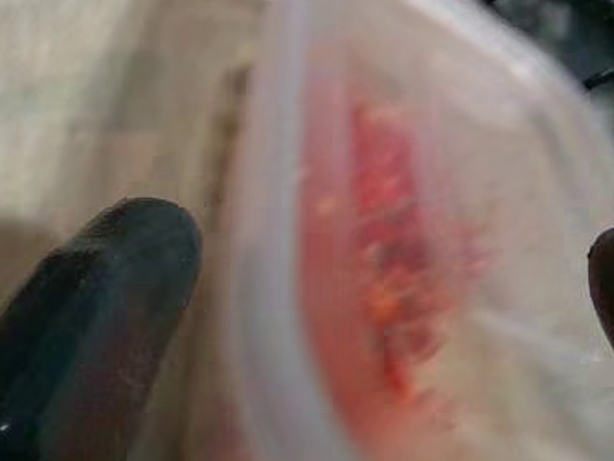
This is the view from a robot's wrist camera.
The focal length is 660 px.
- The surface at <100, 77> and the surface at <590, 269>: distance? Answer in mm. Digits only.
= 141
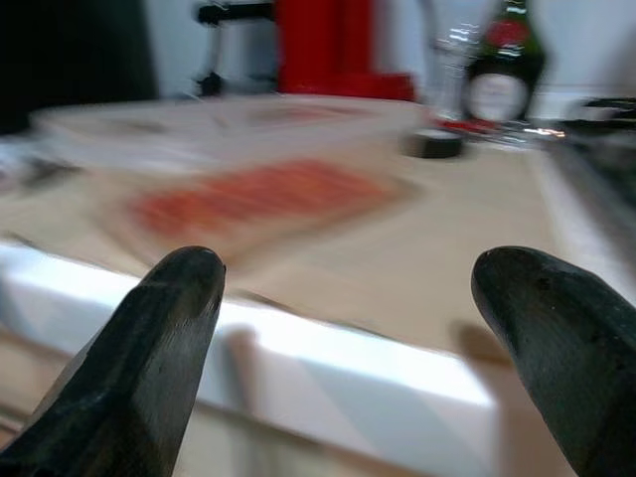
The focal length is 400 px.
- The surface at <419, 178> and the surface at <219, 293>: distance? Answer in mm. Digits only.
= 234
